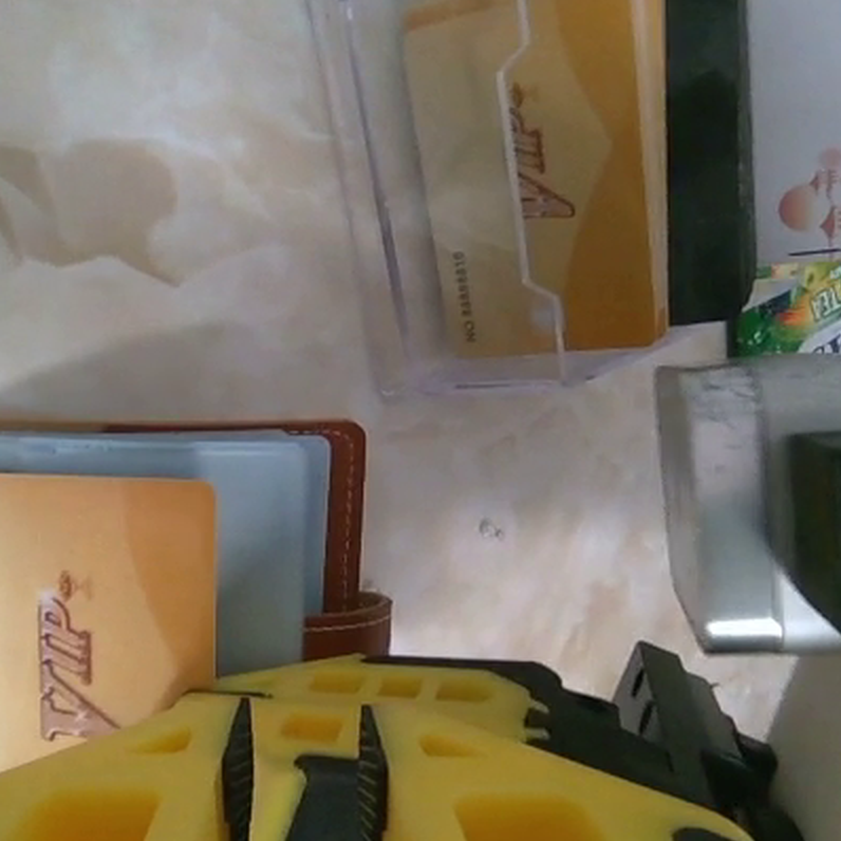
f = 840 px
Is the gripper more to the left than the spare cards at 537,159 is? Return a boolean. true
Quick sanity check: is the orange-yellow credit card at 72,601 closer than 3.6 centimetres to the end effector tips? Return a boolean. false
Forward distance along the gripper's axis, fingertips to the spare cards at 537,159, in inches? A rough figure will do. 6 inches
